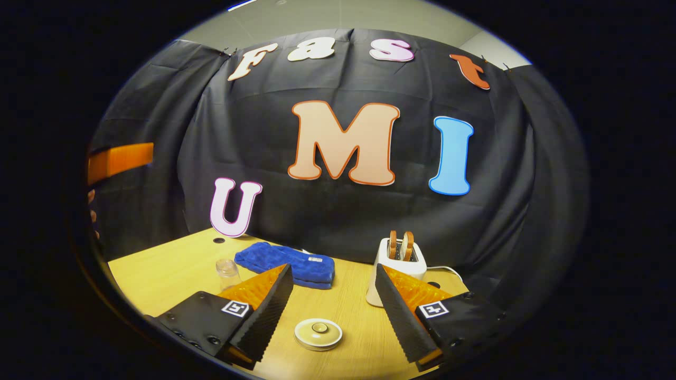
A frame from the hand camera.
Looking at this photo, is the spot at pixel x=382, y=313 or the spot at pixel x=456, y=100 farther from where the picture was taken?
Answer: The spot at pixel x=456, y=100.
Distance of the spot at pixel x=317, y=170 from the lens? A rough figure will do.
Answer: Around 0.58 m.
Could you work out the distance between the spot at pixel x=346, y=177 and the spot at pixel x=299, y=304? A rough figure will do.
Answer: Around 0.48 m.
